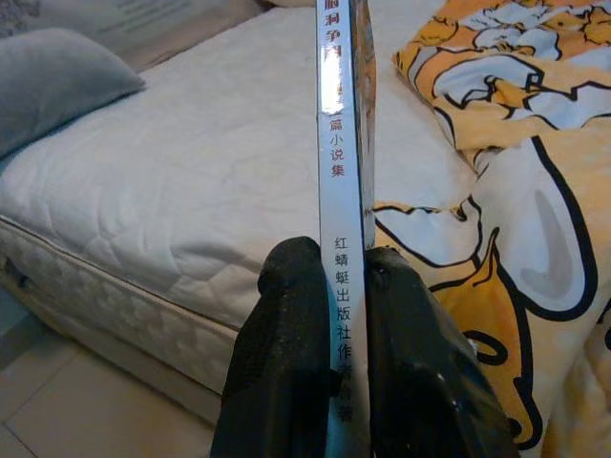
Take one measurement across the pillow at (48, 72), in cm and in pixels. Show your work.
Actual size ≈ 19.6 cm
Endpoints: (28, 32), (71, 119)
Size in the image = √((71 - 28)² + (119 - 32)²) = 97 px
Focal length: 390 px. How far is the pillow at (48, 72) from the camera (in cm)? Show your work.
Depth = focal length × actual size / size in the image = 390 × 19.6 / 97 = 78.8 cm
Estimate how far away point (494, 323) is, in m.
0.250
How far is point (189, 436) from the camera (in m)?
0.855
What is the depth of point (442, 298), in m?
0.289
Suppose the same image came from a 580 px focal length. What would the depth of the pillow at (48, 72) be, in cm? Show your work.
Depth = focal length × actual size / size in the image = 580 × 19.6 / 97 = 117.2 cm
